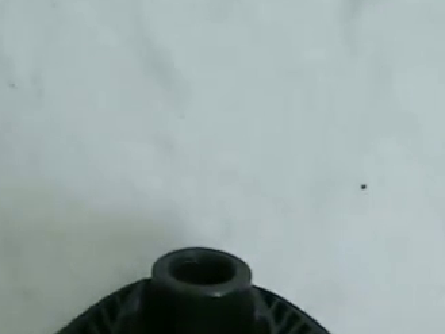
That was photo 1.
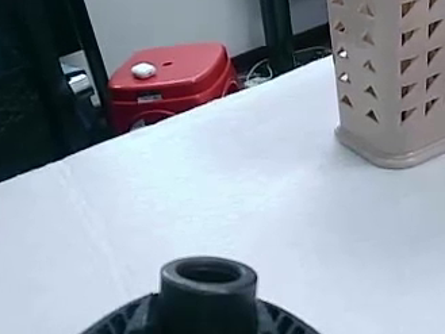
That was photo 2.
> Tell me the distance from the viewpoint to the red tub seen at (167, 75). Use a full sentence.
Looking through the camera, the red tub seen at (167, 75) is about 121.3 centimeters away.
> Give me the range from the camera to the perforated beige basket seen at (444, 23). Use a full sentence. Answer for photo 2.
The distance from the camera to the perforated beige basket seen at (444, 23) comes out to 29.8 centimeters.
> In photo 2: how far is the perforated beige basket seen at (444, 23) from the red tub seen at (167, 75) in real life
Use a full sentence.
distance from the red tub seen at (167, 75) to the perforated beige basket seen at (444, 23) is roughly 94.6 centimeters
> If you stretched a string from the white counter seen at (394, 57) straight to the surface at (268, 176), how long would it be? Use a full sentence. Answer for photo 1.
The 3D distance between the white counter seen at (394, 57) and the surface at (268, 176) comes to 4.4 centimeters.
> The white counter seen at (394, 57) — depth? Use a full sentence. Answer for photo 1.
Along the camera's viewing axis, the white counter seen at (394, 57) is 15.6 centimeters out.
